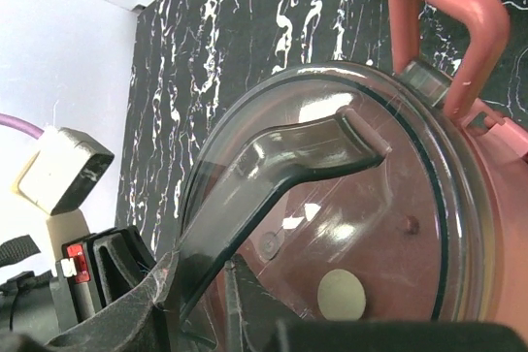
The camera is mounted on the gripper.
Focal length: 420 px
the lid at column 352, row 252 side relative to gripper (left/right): right
